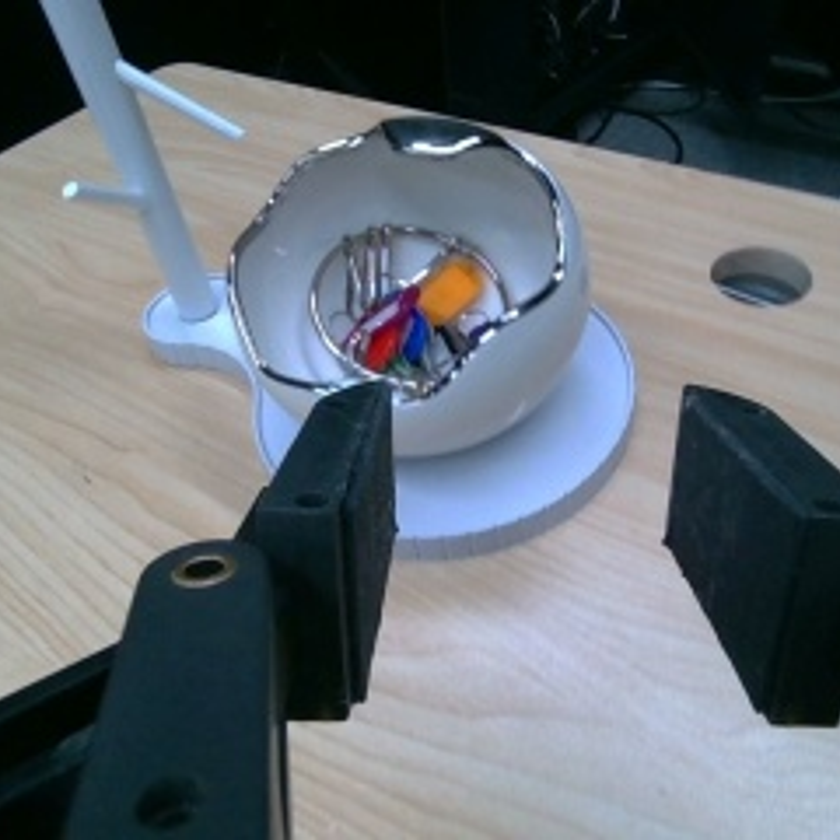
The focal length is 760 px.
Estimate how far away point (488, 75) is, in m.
1.608
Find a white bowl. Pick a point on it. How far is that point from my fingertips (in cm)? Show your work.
Where the fingertips would meet: at (531, 464), depth ~ 11.2 cm
White bowl: at (425, 183), depth ~ 33.3 cm
Forward = object depth - fingertip depth = 33.3 - 11.2 = 22.1 cm
Right of the fingertips ~ -2.9 cm
Down from the fingertips ~ -11.0 cm
Straight-line distance = sqrt(forward**2 + right**2 + down**2) = sqrt(22.1**2 + (-2.9)**2 + (-11.0)**2) = 24.9 cm
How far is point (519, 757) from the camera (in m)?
0.240
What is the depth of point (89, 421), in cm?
36.6
